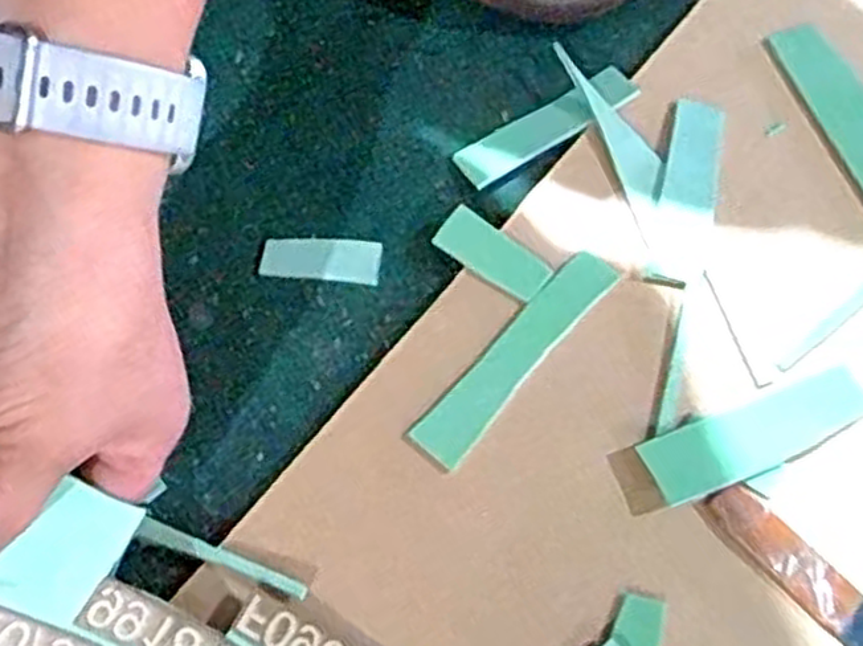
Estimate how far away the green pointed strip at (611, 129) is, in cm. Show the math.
Edge pixels: (556, 42), (652, 247)
True size ≈ 9.9 cm
Size in the image = √((652 − 556)² + (247 − 42)²) = 226 px
Focal length ≈ 900 px
Distance from the camera = focal length × true size / size in the image = 900 × 9.9 / 226 = 39.4 cm
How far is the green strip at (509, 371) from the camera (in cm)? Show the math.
Edge pixels: (606, 262), (427, 455)
True size ≈ 10.4 cm
Size in the image = √((606 − 427)² + (455 − 262)²) = 263 px
Distance from the camera = focal length × true size / size in the image = 900 × 10.4 / 263 = 35.6 cm
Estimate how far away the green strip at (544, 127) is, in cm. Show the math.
Edge pixels: (463, 174), (629, 79)
True size ≈ 8.5 cm
Size in the image = √((629 − 463)² + (174 − 79)²) = 191 px
Distance from the camera = focal length × true size / size in the image = 900 × 8.5 / 191 = 40.1 cm
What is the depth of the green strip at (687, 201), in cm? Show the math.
Edge pixels: (706, 102), (671, 279)
True size ≈ 7.7 cm
Size in the image = √((706 − 671)² + (279 − 102)²) = 180 px
Distance from the camera = focal length × true size / size in the image = 900 × 7.7 / 180 = 38.5 cm
